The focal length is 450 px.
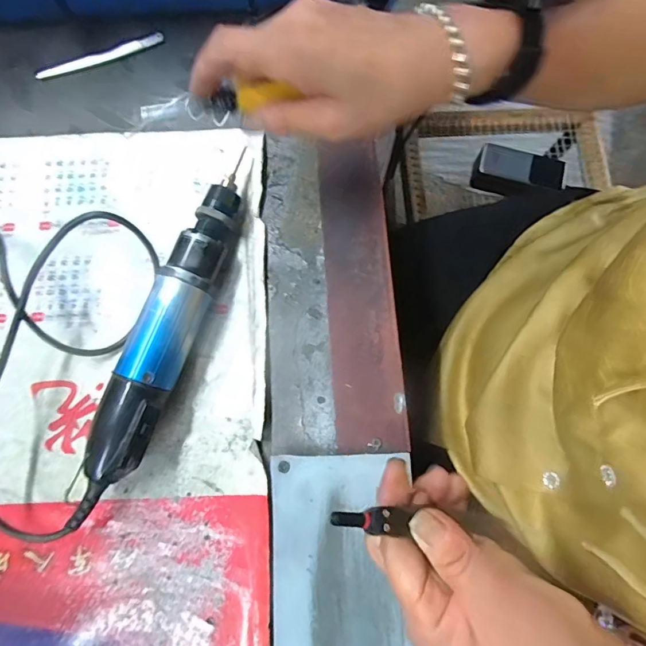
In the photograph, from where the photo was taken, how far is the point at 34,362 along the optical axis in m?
0.321

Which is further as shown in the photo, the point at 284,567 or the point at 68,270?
the point at 68,270

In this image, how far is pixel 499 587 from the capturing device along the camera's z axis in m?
0.208

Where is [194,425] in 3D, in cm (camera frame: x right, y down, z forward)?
(-9.0, 7.2, 31.5)

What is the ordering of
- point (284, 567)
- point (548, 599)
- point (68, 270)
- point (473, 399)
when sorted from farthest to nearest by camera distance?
point (473, 399) > point (68, 270) > point (284, 567) > point (548, 599)

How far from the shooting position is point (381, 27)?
0.238m

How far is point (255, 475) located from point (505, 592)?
0.539 feet

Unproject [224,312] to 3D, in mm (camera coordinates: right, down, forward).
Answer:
(-72, -8, 329)

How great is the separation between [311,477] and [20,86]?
38.9 centimetres

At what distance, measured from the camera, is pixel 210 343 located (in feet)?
1.071

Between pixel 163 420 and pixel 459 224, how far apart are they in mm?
361

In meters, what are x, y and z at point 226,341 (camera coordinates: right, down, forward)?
(-0.070, 0.014, 0.325)

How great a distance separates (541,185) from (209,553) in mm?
653

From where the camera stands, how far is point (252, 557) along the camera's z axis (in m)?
0.295

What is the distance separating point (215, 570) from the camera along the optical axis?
0.972 ft

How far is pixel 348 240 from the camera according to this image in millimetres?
338

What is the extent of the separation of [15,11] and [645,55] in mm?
461

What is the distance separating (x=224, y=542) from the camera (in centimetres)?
29.9

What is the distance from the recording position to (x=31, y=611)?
29.4cm

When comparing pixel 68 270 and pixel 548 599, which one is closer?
pixel 548 599

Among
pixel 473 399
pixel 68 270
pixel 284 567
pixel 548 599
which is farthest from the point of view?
pixel 473 399

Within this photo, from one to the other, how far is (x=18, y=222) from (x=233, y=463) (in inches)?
9.79
